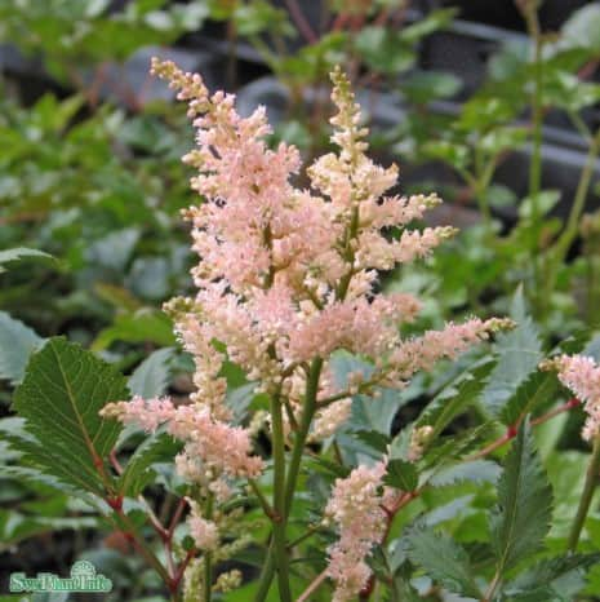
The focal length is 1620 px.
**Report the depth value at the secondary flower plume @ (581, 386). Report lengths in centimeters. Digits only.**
56.5

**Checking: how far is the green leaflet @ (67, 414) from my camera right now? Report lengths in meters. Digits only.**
0.565

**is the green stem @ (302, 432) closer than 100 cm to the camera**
Yes.

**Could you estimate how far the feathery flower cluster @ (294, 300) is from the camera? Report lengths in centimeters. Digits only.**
56.7

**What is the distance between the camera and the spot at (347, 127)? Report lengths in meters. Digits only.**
0.552

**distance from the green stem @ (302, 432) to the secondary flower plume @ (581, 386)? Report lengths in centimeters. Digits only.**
9.8

